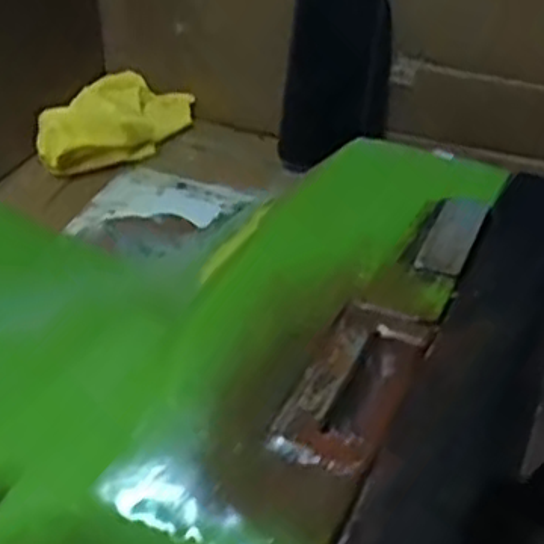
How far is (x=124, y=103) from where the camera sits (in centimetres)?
87.2

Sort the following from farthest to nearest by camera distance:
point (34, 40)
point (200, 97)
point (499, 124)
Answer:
point (200, 97)
point (34, 40)
point (499, 124)

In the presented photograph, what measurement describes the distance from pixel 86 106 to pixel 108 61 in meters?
0.126

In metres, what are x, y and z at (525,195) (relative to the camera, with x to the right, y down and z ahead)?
(0.222, -0.067, 0.761)

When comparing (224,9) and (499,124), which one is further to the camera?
(224,9)

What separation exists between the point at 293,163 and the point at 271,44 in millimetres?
122

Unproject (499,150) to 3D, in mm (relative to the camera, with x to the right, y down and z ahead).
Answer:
(198, -106, 759)

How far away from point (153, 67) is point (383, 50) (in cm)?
25.8

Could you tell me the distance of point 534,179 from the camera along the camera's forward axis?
75.0 cm

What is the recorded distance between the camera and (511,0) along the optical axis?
0.732 metres

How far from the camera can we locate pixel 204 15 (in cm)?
87.7

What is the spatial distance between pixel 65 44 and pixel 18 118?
93 millimetres

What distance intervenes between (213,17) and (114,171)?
182 mm

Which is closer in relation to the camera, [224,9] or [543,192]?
[543,192]

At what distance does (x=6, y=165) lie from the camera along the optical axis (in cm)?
82.0

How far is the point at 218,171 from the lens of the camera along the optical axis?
2.787ft

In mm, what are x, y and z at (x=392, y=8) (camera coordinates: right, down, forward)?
(106, -231, 779)

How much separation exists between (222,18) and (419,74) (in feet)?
0.695

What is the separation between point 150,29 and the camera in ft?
2.970

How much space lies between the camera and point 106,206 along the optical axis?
805 mm

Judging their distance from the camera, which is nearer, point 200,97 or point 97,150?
point 97,150

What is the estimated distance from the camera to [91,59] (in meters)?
0.911

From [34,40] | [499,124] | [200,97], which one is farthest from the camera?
[200,97]
